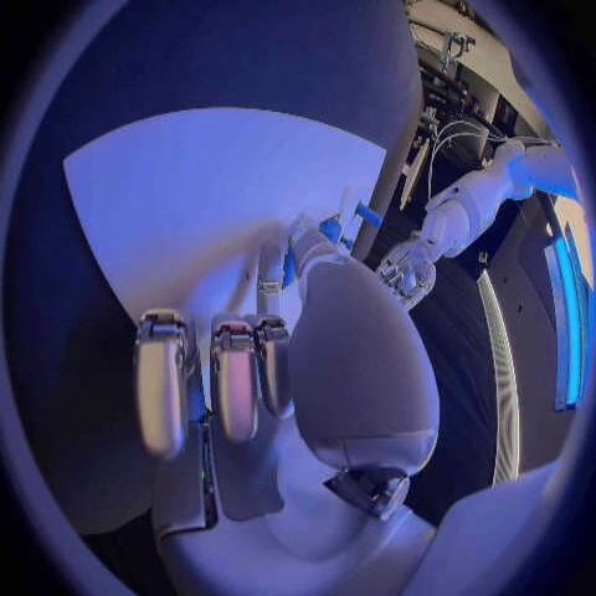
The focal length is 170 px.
The spot at pixel (334, 181) vs the spot at pixel (361, 178): is the first one farther from the camera? Answer yes or no. No.
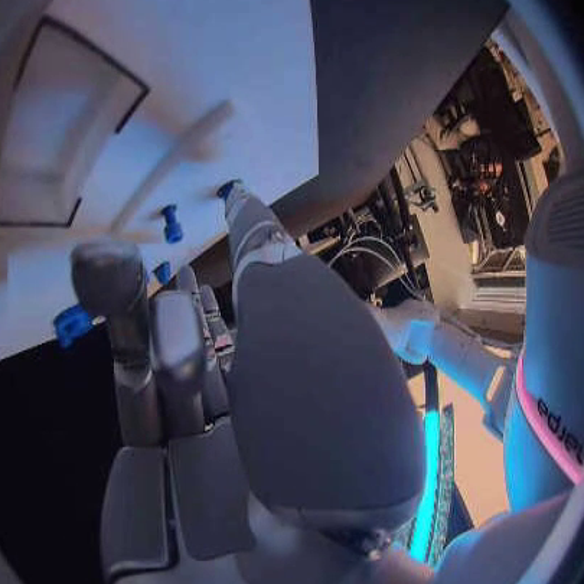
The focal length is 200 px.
The spot at pixel (369, 120) vs the spot at pixel (231, 129): is the first one farther from the camera? Answer yes or no. Yes.
